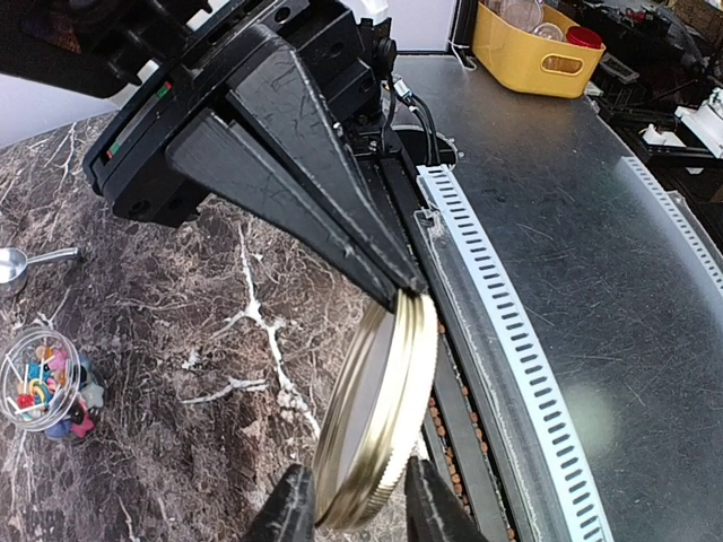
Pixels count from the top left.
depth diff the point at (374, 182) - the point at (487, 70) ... -19 cm.
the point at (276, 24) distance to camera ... 10 cm.
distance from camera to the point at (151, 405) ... 27 cm.
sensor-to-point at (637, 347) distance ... 31 cm.
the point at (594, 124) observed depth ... 55 cm.
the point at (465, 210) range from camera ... 40 cm.
